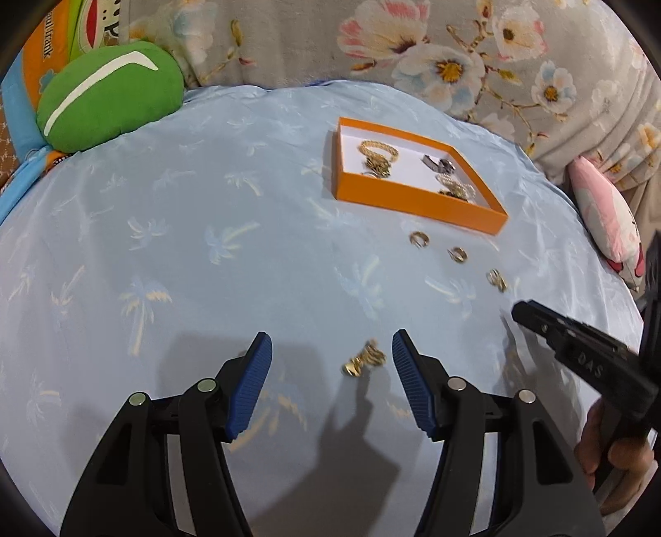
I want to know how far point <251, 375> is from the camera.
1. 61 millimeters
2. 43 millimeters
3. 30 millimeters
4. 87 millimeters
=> 4. 87 millimeters
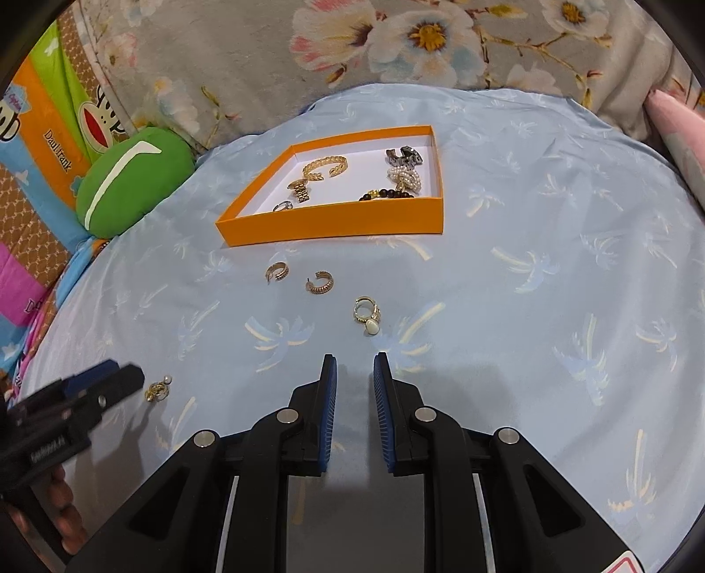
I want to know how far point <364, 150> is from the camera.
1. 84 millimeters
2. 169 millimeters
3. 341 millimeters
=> 3. 341 millimeters
